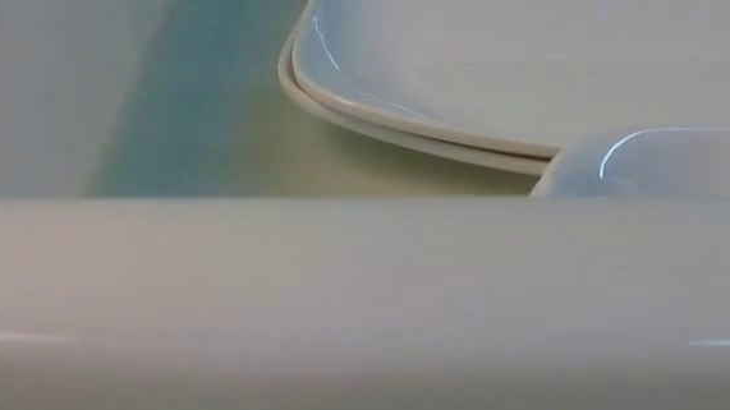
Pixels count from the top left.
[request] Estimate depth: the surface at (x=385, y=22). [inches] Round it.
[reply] 18 in
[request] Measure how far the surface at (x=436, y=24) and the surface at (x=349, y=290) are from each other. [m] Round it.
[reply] 0.33 m
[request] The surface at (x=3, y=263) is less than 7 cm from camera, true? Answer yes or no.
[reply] no
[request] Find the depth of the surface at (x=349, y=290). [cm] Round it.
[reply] 13 cm
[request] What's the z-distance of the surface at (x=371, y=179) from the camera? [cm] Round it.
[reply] 39 cm
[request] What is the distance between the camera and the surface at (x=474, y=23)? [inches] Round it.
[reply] 18 in
